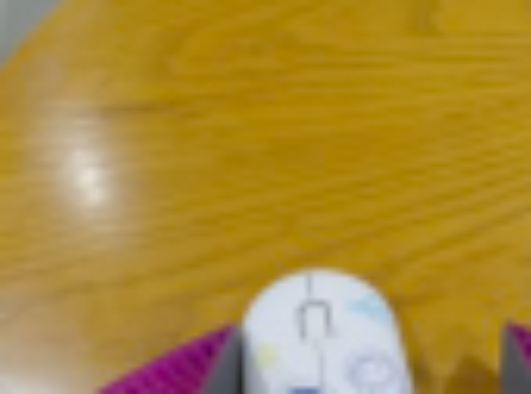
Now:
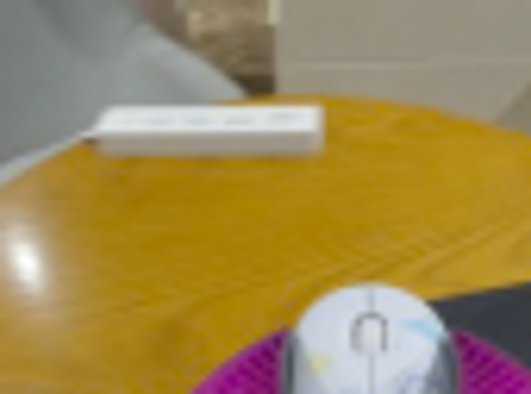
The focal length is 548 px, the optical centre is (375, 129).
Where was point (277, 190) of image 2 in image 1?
out of view
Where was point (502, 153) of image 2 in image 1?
out of view
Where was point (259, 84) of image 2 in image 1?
out of view
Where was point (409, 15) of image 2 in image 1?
out of view
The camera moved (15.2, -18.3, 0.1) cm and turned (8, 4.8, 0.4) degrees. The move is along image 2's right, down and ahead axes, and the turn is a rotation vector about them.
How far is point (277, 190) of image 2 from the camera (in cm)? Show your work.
Same point in image 1: out of view, so can't triangulate
Estimated depth ~ 50.6 cm
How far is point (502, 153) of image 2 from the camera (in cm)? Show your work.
Same point in image 1: out of view, so can't triangulate
Estimated depth ~ 56.9 cm
